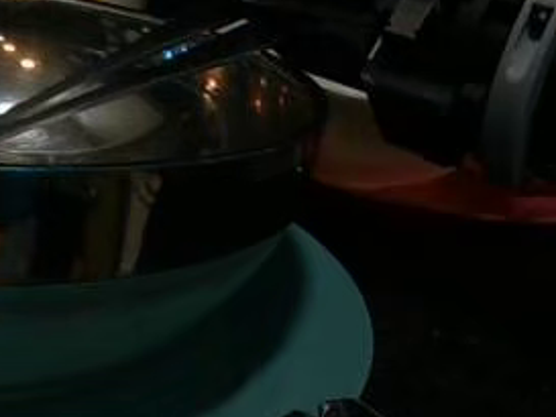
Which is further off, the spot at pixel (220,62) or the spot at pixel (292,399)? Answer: the spot at pixel (220,62)
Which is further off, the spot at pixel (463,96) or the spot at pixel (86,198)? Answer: the spot at pixel (463,96)
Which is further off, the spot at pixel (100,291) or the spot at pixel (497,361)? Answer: the spot at pixel (497,361)
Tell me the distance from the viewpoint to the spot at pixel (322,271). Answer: 22.4 centimetres
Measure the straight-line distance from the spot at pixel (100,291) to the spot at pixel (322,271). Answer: 8.5 centimetres
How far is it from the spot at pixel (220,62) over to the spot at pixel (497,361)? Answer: 11.9 centimetres
